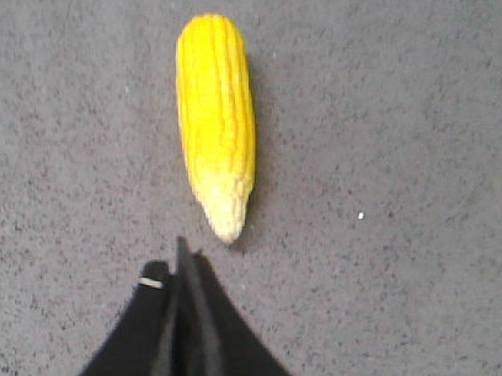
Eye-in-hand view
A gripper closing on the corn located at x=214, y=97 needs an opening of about 0.04 m.
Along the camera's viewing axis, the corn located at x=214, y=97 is 0.38 m out.
